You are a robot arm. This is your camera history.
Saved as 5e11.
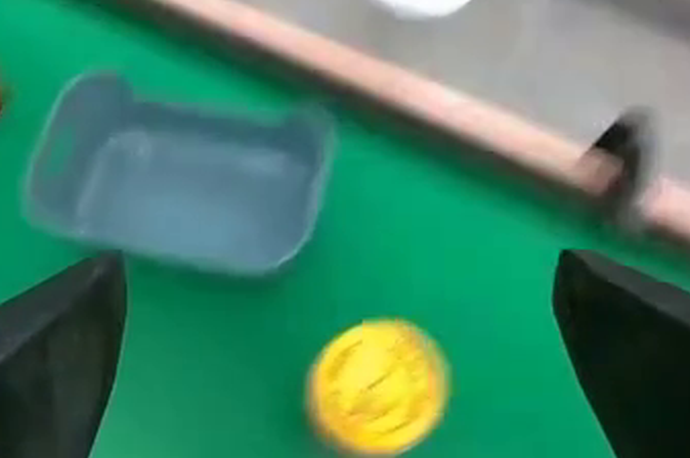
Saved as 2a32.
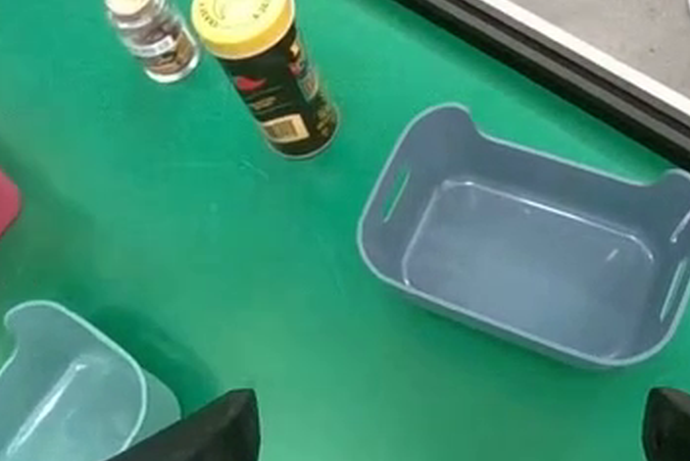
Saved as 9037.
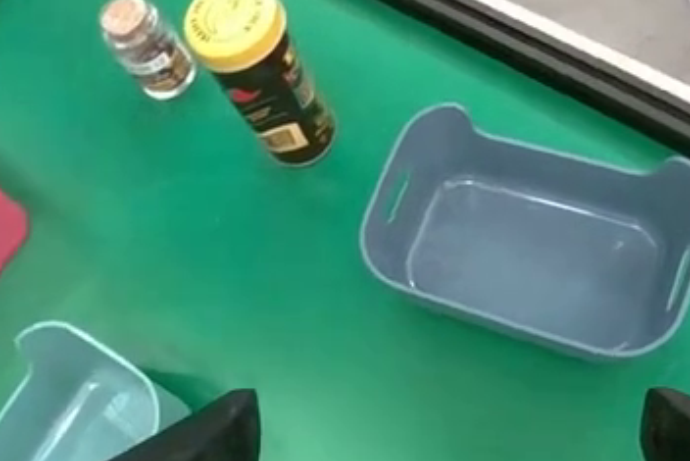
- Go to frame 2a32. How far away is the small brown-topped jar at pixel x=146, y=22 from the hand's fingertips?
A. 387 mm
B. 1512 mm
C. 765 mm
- A
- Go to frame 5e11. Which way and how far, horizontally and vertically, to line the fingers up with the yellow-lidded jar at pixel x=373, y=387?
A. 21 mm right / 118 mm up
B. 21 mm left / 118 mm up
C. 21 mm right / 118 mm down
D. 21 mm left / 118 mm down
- C
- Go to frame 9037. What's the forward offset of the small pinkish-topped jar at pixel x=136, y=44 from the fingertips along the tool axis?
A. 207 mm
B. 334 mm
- B
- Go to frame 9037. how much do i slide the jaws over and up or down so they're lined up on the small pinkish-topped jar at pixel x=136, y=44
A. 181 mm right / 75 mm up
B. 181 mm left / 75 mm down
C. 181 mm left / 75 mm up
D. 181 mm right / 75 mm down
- C
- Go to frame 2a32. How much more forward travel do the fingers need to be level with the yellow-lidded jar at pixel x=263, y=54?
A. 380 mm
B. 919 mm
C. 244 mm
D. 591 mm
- C
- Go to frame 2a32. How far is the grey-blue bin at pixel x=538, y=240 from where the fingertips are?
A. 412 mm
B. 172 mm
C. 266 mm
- C
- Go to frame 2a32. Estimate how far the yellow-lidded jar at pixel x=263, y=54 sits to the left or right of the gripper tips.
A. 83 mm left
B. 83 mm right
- A
